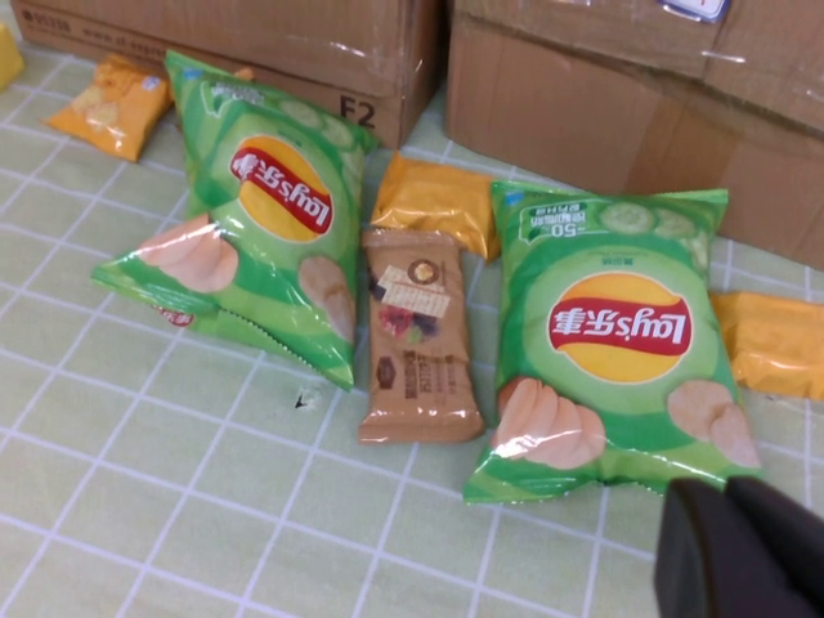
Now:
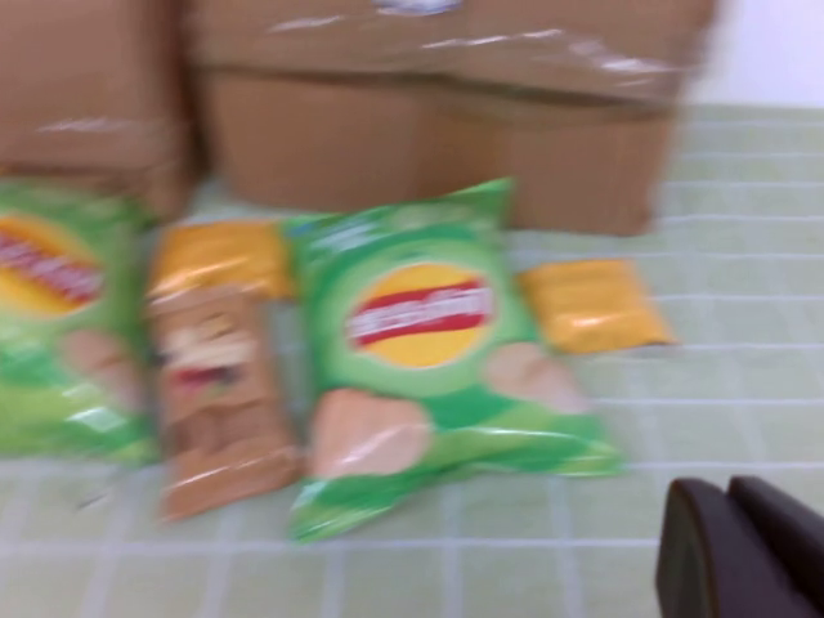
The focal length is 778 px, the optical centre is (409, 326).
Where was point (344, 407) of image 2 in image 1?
[531, 396]
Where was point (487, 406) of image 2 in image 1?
[662, 435]
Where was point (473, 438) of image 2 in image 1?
[641, 460]
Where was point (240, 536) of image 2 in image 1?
[414, 475]
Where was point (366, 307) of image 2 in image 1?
[569, 304]
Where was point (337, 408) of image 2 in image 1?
[525, 395]
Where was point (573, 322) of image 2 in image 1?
[761, 362]
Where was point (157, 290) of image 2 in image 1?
[377, 221]
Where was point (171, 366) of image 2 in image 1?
[383, 301]
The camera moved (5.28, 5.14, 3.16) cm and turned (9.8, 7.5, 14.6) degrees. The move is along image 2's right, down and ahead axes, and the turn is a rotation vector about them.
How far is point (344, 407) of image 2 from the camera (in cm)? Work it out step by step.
In image 1: (531, 396)
Lens distortion: small
Without the rotation = (531, 396) rotated by (-9.8, -7.5, -14.6) degrees = (462, 509)
Parallax in x = 462 − 344 = 118 px
Pixels from centre = 462 − 409 = 53 px
Depth = (focal length × move right − pixels from centre × move ahead) / parallax = (778 × 5.28 − 53 × 3.16) / 118 = (4107.84 − 167.48) / 118 = 3940.36 / 118 = 33.4 cm
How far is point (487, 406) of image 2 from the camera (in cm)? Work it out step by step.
In image 1: (662, 435)
Lens distortion: small
Without the rotation = (662, 435) rotated by (-9.8, -7.5, -14.6) degrees = (596, 512)
Parallax in x = 596 − 487 = 109 px
Pixels from centre = 596 − 409 = 187 px
Depth = (focal length × move right − pixels from centre × move ahead) / parallax = (778 × 5.28 − 187 × 3.16) / 109 = (4107.84 − 590.92) / 109 = 3516.92 / 109 = 32.3 cm
